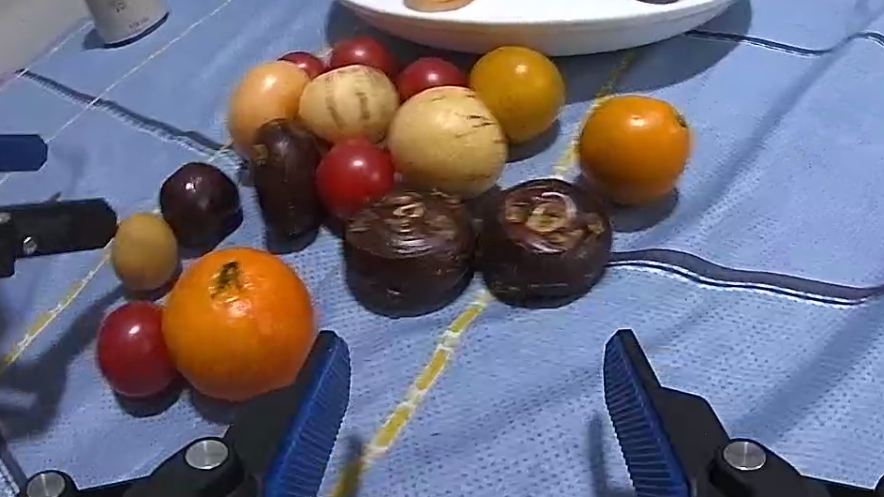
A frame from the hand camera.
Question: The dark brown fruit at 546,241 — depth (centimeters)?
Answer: 16.7

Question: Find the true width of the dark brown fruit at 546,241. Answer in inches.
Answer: 1.5

